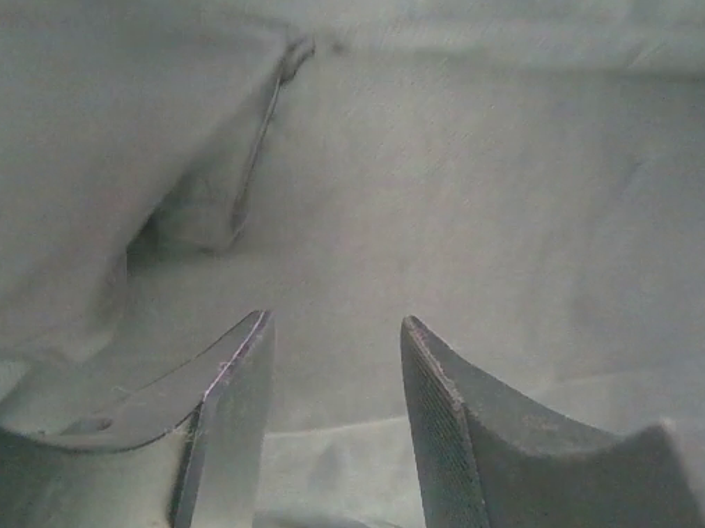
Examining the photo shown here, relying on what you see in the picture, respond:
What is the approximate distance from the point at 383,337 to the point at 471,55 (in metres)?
0.11

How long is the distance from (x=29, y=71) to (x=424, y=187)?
0.430ft

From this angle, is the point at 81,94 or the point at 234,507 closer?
the point at 234,507

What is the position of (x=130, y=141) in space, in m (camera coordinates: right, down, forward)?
(-0.070, -0.039, 0.170)

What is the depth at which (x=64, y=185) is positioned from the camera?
17.0cm

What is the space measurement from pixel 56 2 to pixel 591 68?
0.18 m

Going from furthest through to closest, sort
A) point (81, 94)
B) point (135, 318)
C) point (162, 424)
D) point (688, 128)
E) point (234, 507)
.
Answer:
1. point (688, 128)
2. point (135, 318)
3. point (81, 94)
4. point (234, 507)
5. point (162, 424)

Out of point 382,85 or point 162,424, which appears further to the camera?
point 382,85

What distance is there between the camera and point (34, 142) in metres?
0.16

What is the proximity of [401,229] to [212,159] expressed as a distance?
72 mm

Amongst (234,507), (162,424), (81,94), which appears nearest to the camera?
(162,424)

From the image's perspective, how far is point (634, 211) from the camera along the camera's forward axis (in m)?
0.22

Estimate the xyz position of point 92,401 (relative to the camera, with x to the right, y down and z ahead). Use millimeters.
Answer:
(-97, 51, 200)

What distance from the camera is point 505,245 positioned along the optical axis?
0.21 meters

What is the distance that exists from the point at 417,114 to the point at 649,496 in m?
0.17

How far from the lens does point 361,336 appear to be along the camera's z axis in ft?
0.71

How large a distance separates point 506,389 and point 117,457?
66 millimetres

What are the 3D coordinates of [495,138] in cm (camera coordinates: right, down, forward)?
(5.1, -4.5, 19.7)

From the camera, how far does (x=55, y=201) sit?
171 millimetres

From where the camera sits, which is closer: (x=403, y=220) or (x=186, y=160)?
(x=186, y=160)

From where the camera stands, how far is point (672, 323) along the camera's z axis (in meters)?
0.25

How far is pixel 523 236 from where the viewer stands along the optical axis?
0.705 feet

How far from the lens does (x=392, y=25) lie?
175 millimetres
